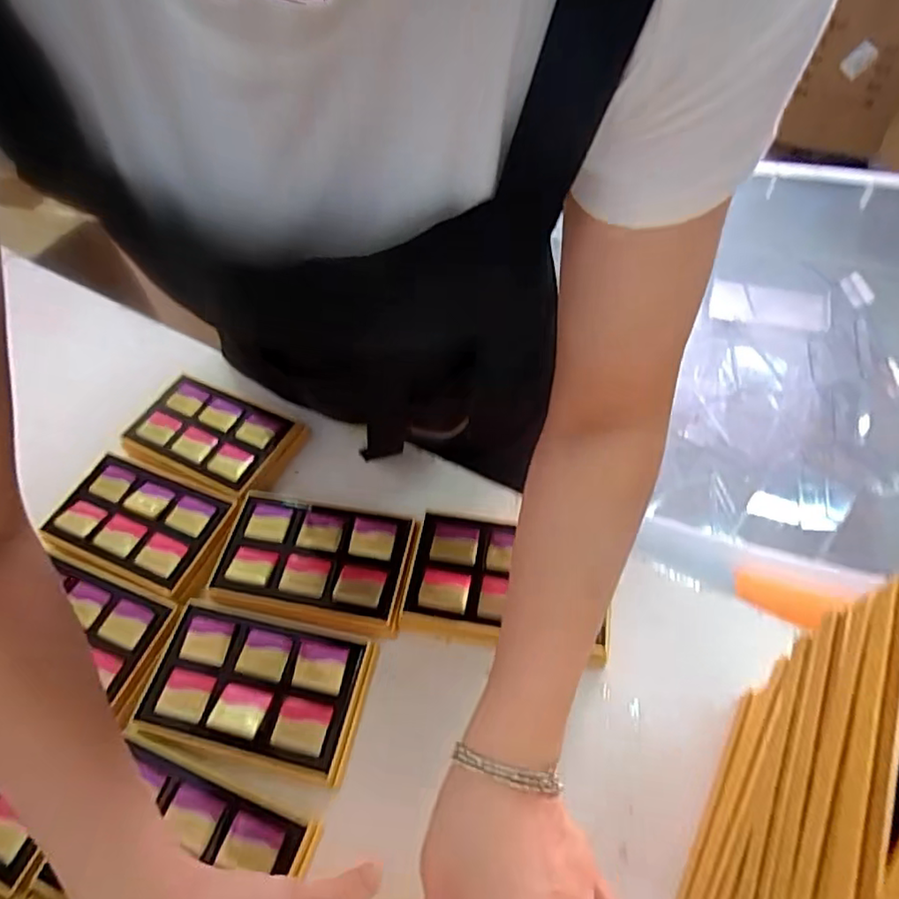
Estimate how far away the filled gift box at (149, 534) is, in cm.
56.5
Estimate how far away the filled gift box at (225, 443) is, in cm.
62.9
